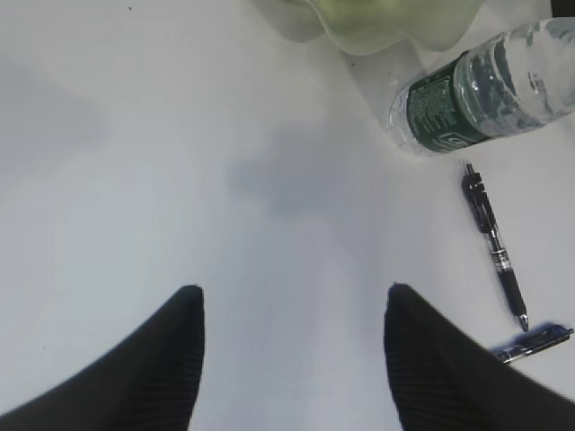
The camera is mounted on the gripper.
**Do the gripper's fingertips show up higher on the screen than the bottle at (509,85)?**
no

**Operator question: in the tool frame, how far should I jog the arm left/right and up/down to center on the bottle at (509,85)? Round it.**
right 12cm, up 4cm

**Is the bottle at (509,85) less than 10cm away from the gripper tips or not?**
no

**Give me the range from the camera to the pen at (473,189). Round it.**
36cm

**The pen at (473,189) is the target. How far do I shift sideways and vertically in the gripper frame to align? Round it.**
right 15cm, down 5cm

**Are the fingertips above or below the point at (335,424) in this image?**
above

